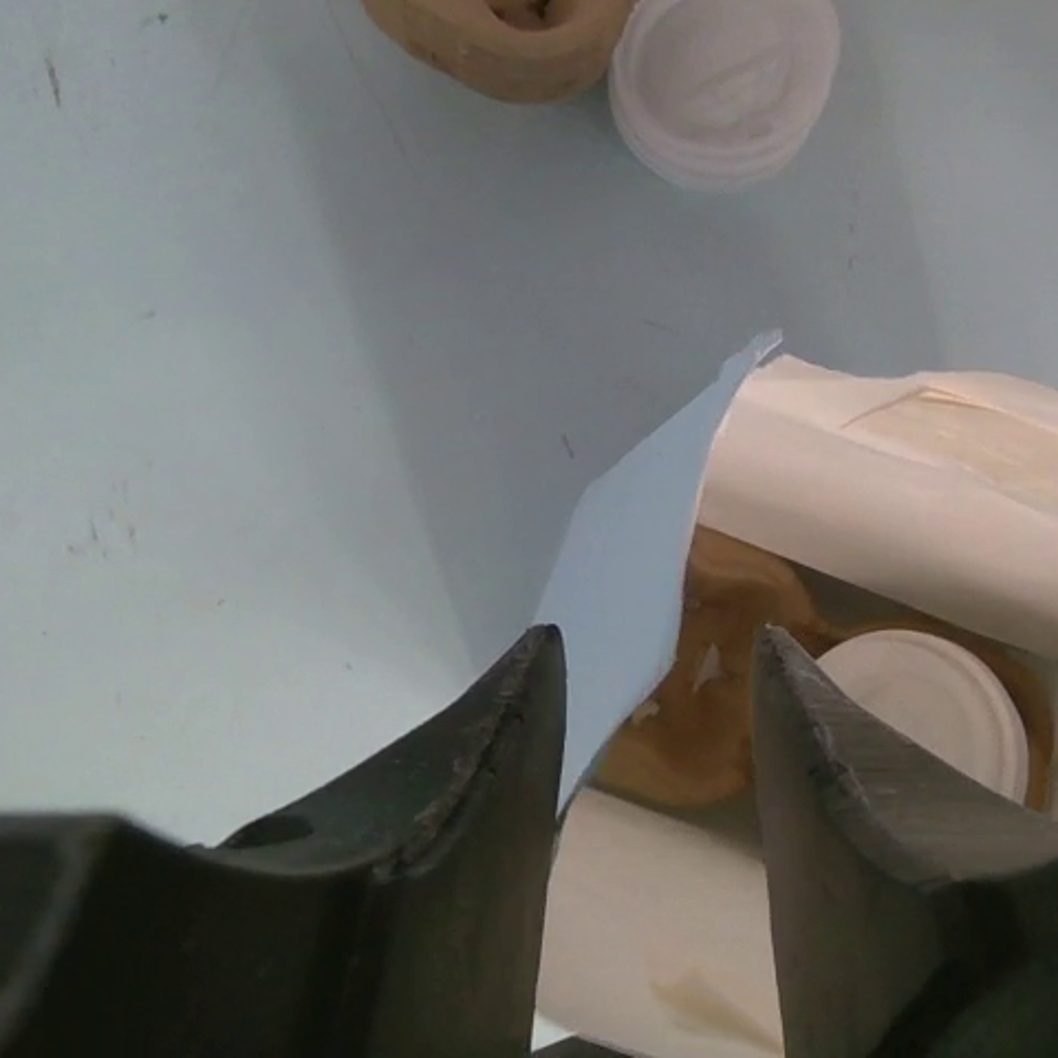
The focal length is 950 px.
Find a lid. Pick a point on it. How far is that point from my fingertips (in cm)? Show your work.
Where the fingertips would meet: at (656, 645), depth ≈ 14.9 cm
Lid: at (911, 673), depth ≈ 32.5 cm
Ahead = object depth − fingertip depth = 32.5 − 14.9 = 17.6 cm
Right of the fingertips ≈ 8.6 cm
Down from the fingertips ≈ 3.1 cm
Distance = √(ahead² + right² + down²) = √(17.6² + 8.6² + 3.1²) = 19.8 cm
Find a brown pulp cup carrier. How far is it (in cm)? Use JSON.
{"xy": [521, 49], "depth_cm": 34.0}
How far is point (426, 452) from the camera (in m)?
0.40
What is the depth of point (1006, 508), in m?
0.22
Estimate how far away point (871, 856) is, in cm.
6.4
